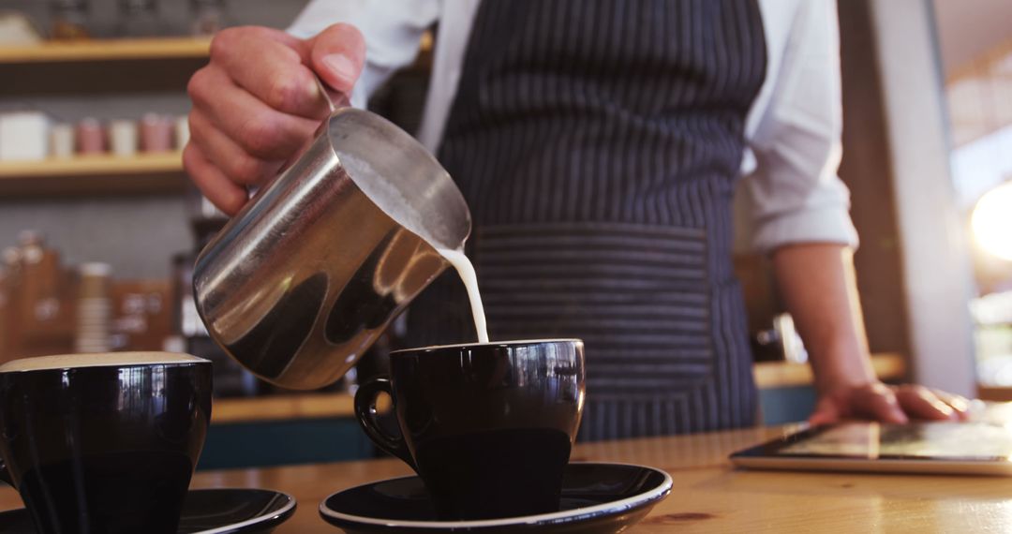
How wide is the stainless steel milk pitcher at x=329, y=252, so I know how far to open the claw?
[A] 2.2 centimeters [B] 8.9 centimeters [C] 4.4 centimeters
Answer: B
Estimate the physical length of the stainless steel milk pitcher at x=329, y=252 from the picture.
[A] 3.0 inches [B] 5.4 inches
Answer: B
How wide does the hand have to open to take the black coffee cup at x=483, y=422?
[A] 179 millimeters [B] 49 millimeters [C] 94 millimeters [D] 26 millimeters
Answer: C
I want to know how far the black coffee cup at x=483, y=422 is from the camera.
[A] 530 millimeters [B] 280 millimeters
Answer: A
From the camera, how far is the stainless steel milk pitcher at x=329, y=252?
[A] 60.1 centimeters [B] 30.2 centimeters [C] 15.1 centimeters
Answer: A
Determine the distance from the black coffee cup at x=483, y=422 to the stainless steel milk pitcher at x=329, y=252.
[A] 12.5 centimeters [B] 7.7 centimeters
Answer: A
